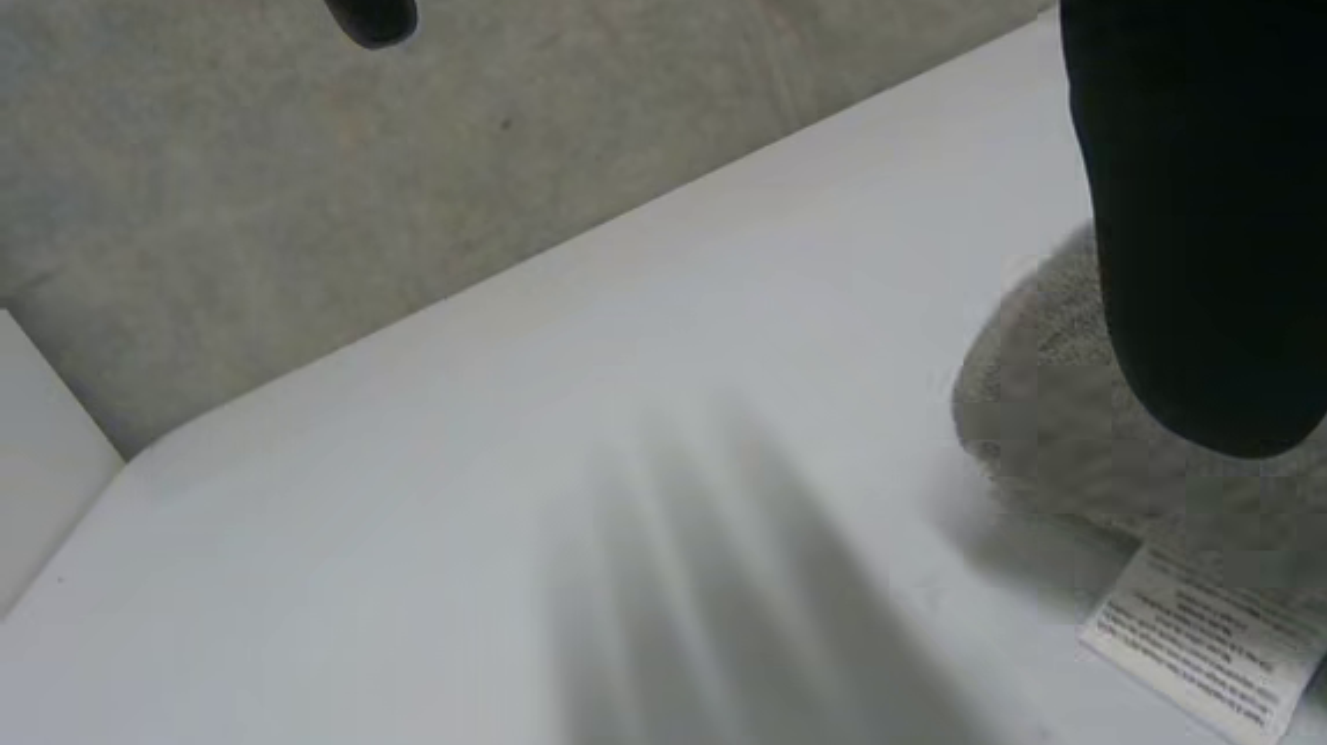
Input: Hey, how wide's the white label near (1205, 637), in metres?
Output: about 0.04 m
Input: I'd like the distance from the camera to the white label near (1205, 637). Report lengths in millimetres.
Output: about 188 mm
